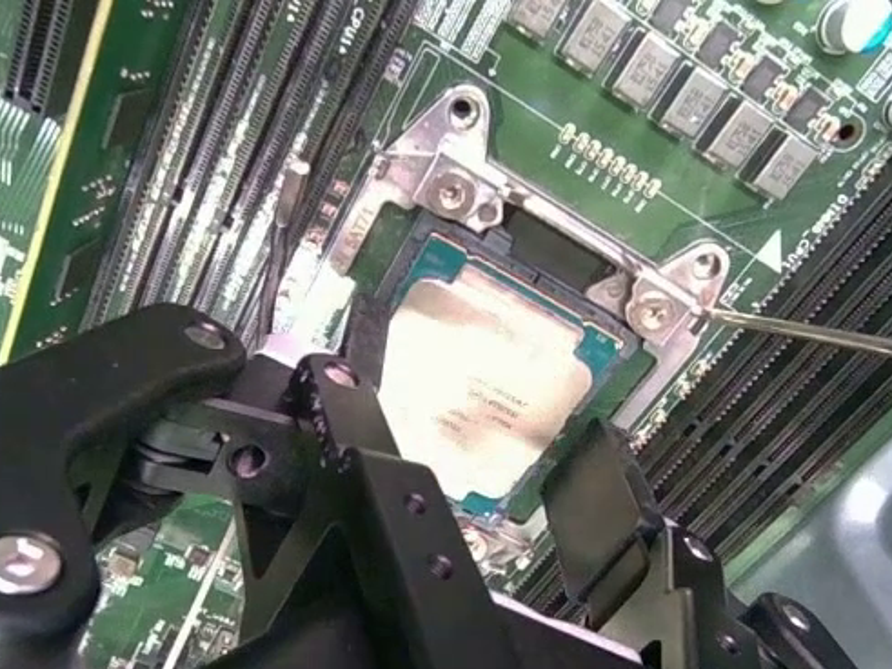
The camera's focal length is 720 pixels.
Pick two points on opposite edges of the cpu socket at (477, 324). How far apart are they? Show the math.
True size ≈ 8.3 cm
Edges: (332, 229), (647, 435)
Size in the image = √((647 - 332)² + (435 - 229)²) = 376 px
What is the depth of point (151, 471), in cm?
10.1
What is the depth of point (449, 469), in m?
0.162
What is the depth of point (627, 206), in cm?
13.8
